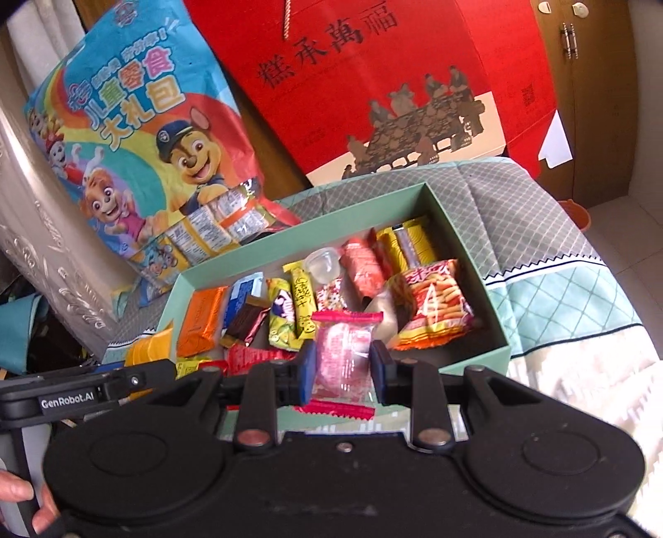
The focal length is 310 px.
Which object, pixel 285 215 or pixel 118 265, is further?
pixel 118 265

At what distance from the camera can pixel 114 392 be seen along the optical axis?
128mm

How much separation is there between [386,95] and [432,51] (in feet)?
0.34

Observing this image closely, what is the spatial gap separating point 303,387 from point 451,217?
33.5 centimetres

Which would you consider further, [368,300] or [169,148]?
[169,148]

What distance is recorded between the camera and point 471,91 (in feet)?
1.31

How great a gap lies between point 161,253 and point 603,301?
621 millimetres

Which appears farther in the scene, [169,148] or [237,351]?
[169,148]

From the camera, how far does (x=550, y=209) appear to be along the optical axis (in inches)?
12.57

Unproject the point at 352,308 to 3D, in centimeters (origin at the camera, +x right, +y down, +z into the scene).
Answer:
(0.9, 3.7, 32.5)

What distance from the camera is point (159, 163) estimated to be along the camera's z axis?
41.4 centimetres

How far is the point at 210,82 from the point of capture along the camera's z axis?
36.0cm

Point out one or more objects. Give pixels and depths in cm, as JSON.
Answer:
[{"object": "green box", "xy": [450, 231], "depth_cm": 28.9}, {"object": "pink packet", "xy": [343, 352], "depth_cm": 13.7}]

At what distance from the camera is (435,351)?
0.829 feet

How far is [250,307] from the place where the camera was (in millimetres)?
360

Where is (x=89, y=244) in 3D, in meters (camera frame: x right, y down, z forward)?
(-0.585, -0.067, 0.530)

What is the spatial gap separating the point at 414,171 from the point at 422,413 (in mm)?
444

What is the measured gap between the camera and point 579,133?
65.6 centimetres
